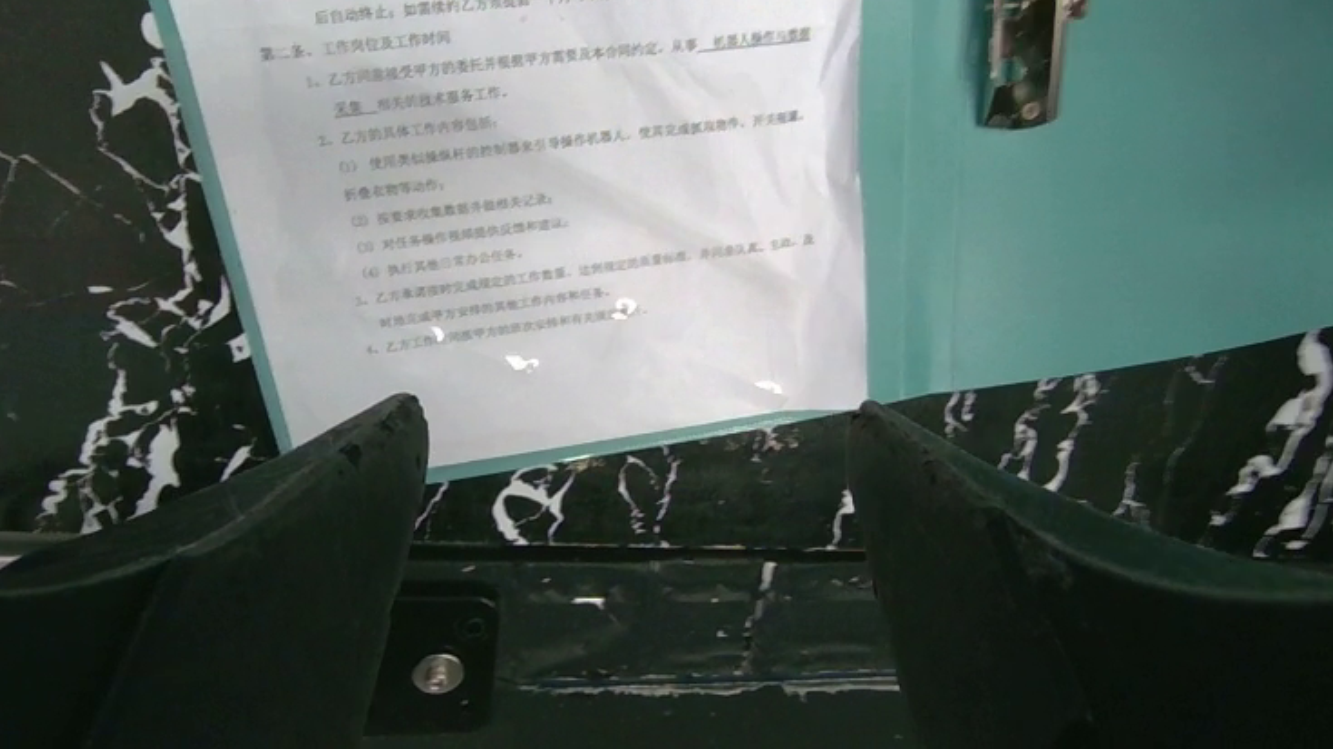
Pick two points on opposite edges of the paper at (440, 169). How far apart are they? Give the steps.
True size ~ 21.1 cm
Endpoints: (209, 172), (856, 164)
Apparent size = sqrt((856 - 209)**2 + (172 - 164)**2) = 647 px
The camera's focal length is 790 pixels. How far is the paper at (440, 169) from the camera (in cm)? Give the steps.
Distance from the camera = focal length * true size / apparent size = 790 * 21.1 / 647 = 25.8 cm
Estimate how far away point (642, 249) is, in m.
0.272
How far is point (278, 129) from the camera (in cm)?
23.8
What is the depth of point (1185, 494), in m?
0.365
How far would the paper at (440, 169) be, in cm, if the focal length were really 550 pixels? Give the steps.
Distance from the camera = focal length * true size / apparent size = 550 * 21.1 / 647 = 17.9 cm
